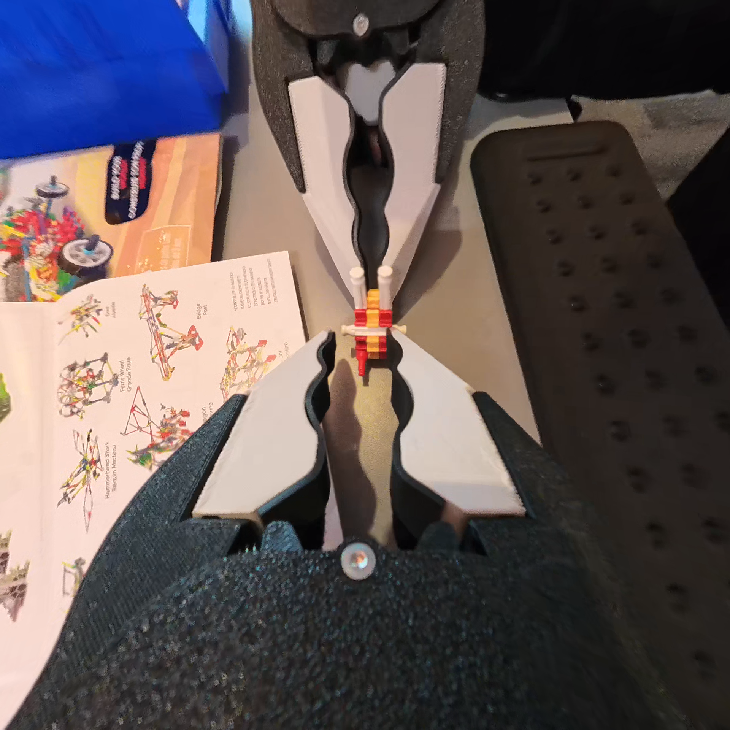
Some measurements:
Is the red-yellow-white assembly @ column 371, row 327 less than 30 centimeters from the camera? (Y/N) Y
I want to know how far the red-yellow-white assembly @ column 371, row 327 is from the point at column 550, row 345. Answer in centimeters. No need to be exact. 9 centimeters
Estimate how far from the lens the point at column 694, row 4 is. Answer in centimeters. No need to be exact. 18 centimeters
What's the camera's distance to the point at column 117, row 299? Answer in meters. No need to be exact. 0.17 meters
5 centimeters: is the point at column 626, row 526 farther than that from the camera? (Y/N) Y
